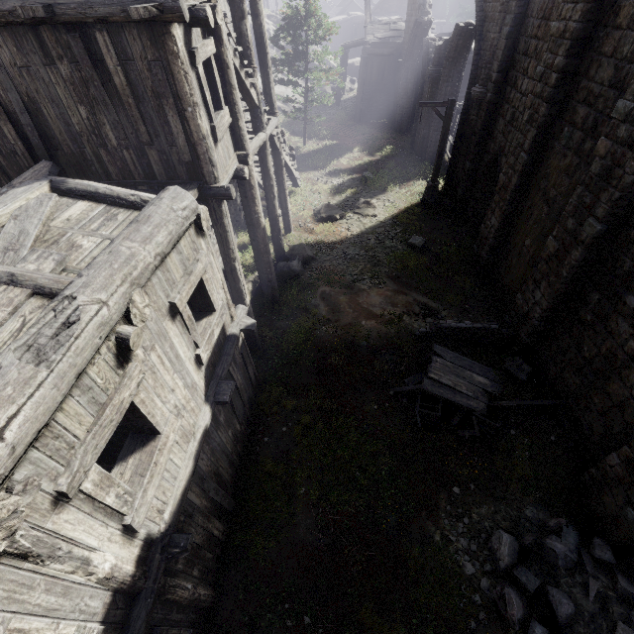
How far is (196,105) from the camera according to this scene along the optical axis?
19.4ft

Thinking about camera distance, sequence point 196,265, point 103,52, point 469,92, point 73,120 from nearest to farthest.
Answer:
1. point 196,265
2. point 103,52
3. point 73,120
4. point 469,92

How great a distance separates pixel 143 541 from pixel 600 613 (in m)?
7.53

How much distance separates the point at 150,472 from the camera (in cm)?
387

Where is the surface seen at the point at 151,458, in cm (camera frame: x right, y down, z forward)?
(-208, 177, 398)

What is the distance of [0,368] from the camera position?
2.46 meters

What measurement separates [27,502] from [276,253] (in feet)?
37.0

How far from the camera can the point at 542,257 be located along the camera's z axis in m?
8.73

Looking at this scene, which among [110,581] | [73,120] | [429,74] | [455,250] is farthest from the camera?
[429,74]

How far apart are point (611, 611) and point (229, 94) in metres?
12.7

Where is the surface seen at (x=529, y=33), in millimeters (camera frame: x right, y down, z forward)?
(7216, -9639, 10766)

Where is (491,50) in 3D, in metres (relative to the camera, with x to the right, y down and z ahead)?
(6.94, -10.60, 12.59)

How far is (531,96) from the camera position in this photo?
380 inches

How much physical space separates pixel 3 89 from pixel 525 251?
13475 mm

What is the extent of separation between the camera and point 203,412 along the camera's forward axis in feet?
17.6

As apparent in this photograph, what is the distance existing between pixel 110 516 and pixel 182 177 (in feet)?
20.2

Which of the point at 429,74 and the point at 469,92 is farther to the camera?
the point at 429,74

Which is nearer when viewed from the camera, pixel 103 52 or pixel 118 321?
pixel 118 321

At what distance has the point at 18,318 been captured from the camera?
3.19 m

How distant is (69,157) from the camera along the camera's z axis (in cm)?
658

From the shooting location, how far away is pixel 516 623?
536 cm

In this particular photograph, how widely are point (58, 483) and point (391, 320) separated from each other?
9682mm

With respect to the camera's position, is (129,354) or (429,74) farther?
(429,74)
